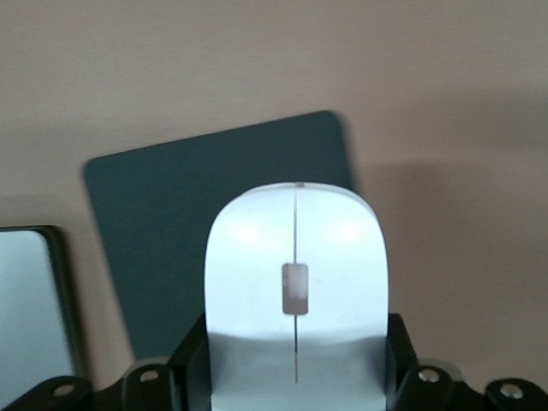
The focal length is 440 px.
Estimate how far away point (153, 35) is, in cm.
23.9
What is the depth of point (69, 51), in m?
0.247
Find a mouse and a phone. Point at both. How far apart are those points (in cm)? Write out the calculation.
Mouse: at (297, 279), depth ≈ 13.7 cm
Phone: at (23, 328), depth ≈ 27.2 cm
Difference in the image plane ≈ 19.2 cm
Depth difference = 27.2 - 13.7 = 13.5 cm
Straight-line distance = sqrt(difference in the image plane^2 + depth difference^2) = sqrt(19.2^2 + 13.5^2) = 23.5 cm
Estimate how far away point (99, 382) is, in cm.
28.3
